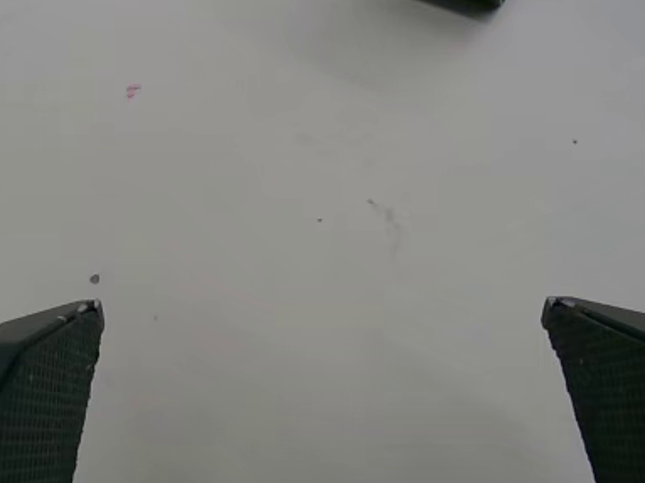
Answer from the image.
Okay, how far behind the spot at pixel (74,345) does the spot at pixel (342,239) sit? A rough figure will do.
11 cm.

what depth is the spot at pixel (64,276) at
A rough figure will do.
17 cm.

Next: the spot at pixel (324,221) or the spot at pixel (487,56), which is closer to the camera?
The spot at pixel (324,221).

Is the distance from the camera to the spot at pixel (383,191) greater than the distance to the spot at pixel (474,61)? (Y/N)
N.

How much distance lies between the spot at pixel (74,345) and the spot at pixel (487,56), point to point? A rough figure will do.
22 cm.

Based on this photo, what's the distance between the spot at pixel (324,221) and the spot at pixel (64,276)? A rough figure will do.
8 cm.

